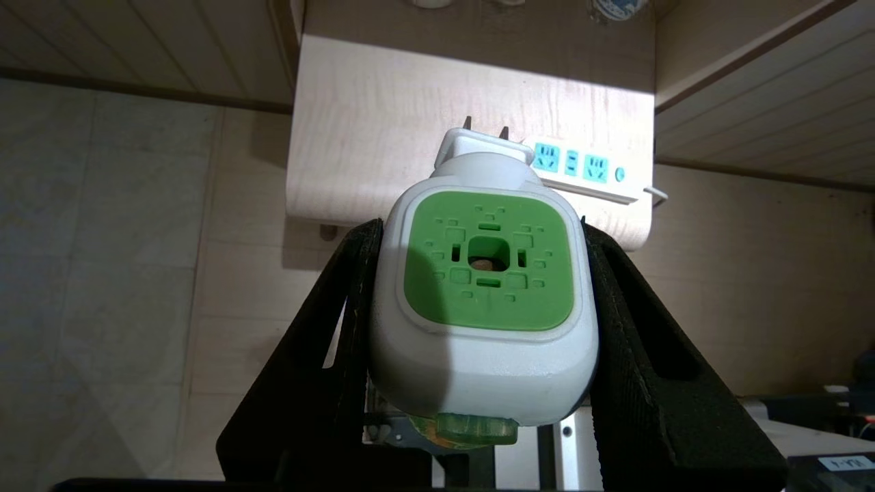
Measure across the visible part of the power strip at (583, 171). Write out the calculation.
Physical size ≈ 5.9 cm
Endpoints: (578, 194), (590, 146)
Size in the image = √((590 − 578)² + (194 − 146)²) = 49 px
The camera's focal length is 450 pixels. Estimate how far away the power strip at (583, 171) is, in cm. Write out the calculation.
Depth = focal length × physical size ÷ size in the image = 450 × 5.9 ÷ 49 = 54.2 cm
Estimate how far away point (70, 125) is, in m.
1.19
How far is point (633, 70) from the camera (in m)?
0.60
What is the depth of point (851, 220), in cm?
154.2
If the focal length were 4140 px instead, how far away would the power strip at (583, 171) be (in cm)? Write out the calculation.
Depth = focal length × physical size ÷ size in the image = 4140 × 5.9 ÷ 49 = 498.5 cm
